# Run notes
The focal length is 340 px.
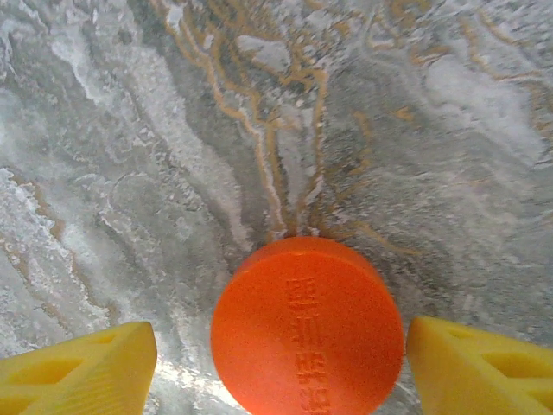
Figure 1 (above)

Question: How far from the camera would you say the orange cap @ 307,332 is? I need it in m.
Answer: 0.083 m

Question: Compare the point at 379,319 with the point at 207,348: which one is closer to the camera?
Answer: The point at 379,319

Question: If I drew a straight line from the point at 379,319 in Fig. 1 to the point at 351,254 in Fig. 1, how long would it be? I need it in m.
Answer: 0.017 m

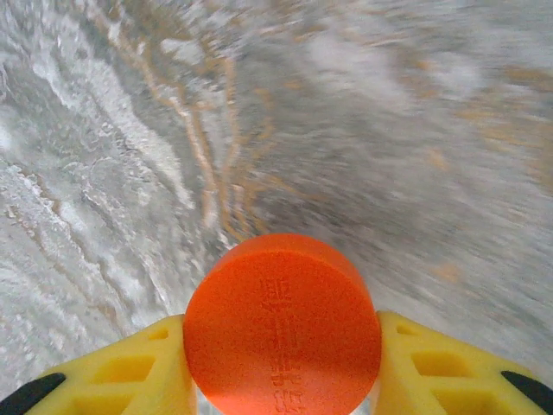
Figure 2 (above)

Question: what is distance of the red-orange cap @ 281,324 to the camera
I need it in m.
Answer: 0.079 m

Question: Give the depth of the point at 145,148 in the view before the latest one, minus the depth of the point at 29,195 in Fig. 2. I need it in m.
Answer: -0.044 m

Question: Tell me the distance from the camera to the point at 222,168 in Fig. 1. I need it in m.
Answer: 0.102 m

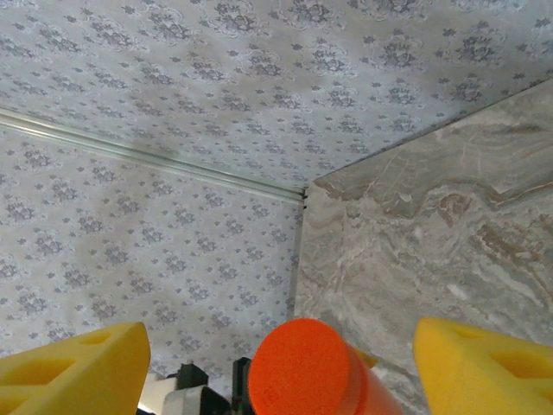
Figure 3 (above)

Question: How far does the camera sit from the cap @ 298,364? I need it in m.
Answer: 0.152 m

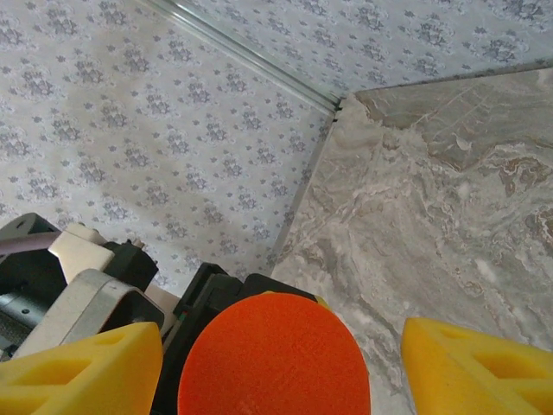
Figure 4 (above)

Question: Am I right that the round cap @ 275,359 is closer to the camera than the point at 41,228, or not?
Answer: Yep

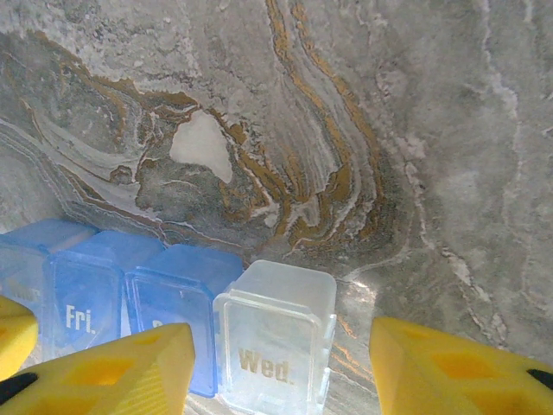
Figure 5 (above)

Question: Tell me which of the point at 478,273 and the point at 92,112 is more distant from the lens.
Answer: The point at 92,112

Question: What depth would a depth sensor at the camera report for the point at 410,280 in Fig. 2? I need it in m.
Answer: 0.121 m

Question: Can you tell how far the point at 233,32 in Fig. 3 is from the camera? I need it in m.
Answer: 0.412 m

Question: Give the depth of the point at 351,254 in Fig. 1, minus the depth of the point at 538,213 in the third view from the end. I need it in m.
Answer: -0.297 m

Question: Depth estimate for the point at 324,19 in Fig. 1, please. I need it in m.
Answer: 0.094 m

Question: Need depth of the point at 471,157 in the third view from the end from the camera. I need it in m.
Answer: 0.477 m

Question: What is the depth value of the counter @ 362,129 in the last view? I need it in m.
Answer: 0.082 m

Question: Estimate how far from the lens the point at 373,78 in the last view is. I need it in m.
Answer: 0.077 m

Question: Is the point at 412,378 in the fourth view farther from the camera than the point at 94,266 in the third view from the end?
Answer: Nope

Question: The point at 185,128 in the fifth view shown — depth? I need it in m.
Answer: 0.098 m

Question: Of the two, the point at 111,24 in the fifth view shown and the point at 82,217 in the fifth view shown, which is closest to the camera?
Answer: The point at 111,24 in the fifth view shown

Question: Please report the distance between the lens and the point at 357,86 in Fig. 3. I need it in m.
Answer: 0.483 m

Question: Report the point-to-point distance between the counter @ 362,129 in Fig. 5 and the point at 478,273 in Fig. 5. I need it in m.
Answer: 0.046 m

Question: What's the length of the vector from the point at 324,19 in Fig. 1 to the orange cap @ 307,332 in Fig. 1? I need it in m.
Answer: 0.084 m

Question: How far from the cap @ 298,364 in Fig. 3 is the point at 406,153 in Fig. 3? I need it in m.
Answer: 0.520 m

